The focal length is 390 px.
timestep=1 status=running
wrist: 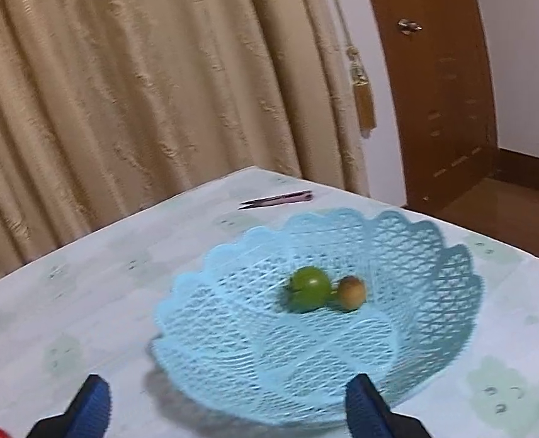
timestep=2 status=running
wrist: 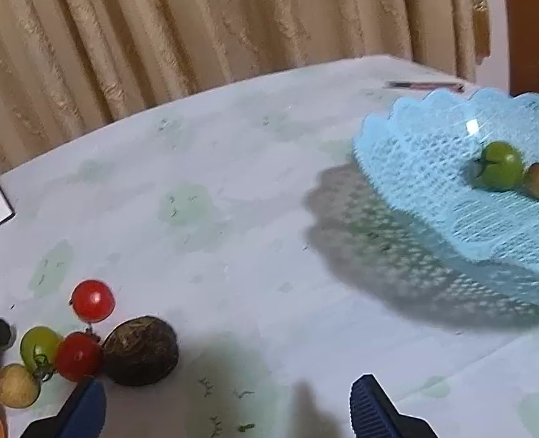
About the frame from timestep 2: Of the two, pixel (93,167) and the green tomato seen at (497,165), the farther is pixel (93,167).
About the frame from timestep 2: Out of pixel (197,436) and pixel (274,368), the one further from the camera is pixel (274,368).
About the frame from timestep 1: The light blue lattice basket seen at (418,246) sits 28cm from the camera.
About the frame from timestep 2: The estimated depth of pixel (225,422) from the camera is 15cm.
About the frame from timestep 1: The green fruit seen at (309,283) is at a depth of 29cm.
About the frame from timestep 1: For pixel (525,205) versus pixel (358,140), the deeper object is pixel (525,205).
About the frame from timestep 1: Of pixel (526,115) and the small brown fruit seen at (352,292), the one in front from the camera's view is the small brown fruit seen at (352,292).
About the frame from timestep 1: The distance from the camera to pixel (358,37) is 138cm.
